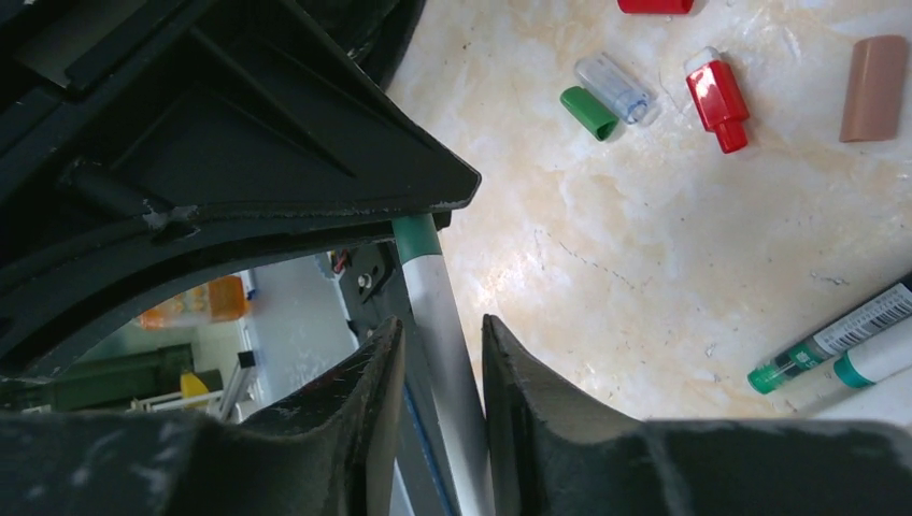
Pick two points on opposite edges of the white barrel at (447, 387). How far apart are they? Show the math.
Actual span ≈ 1.2 cm
Endpoints: (431, 391), (473, 381)
Span in the image = √((473 − 431)² + (391 − 381)²) = 43 px
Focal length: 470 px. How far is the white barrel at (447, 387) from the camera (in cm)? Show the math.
Depth = focal length × actual span / span in the image = 470 × 1.2 / 43 = 13.1 cm
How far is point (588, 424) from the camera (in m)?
0.072
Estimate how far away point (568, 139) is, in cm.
24.2
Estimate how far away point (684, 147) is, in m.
0.195
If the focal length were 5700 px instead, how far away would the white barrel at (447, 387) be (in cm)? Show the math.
Depth = focal length × actual span / span in the image = 5700 × 1.2 / 43 = 159.1 cm
